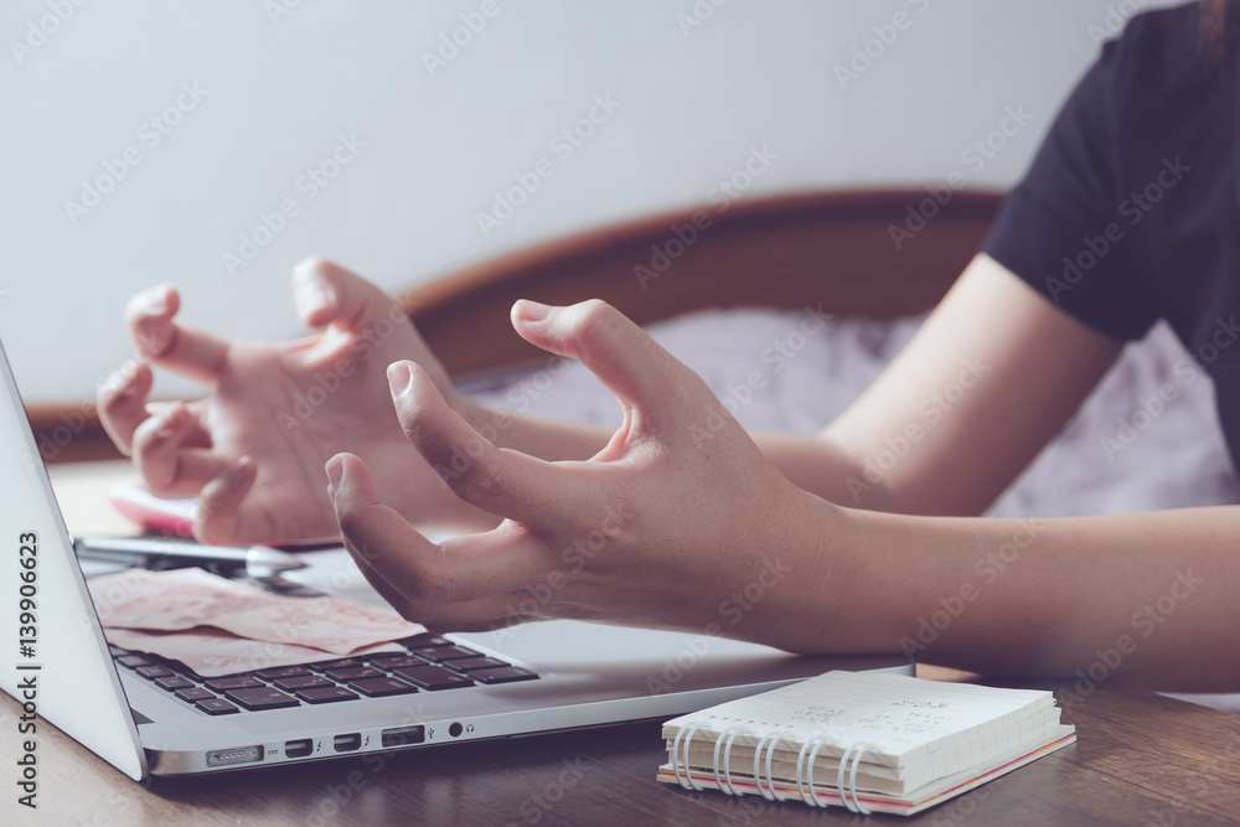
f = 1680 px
I need to know which is nearer the camera, the short sleeve or the laptop keyboard.
[1] the short sleeve
[2] the laptop keyboard
2
Work out how far the notebook spiral wire is from the camera's viewpoint.
[1] 8.2 in
[2] 17.3 in
2
Roughly how far is the notebook page at (868, 716) from the spiral notebook at (863, 742) in the actual scene? (in inches)
1.0 in
nearer the camera? the pen or the notebook page at (868, 716)
[1] the pen
[2] the notebook page
2
